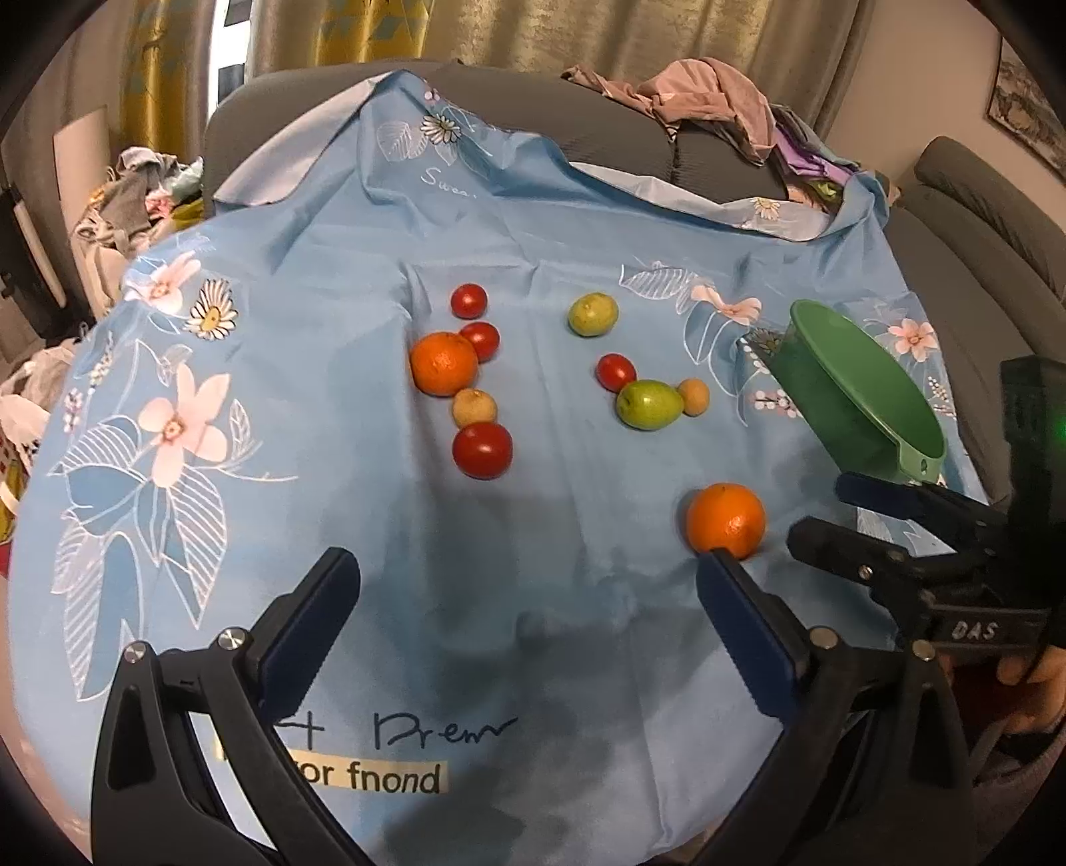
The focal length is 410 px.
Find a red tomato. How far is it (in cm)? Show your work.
Location: (483, 449)
Edges: (452, 450), (512, 450)
Apparent span = 512 - 452 = 60 px
Real span: about 3.1 cm
Depth = focal length * real span / apparent span = 410 * 3.1 / 60 = 21.2 cm
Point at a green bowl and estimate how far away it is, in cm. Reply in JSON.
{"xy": [857, 398], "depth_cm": 21.6}
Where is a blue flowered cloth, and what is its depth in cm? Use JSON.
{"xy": [527, 689], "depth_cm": 13.1}
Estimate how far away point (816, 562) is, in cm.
12.6
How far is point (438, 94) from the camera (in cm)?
38.1
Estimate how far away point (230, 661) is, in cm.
5.4
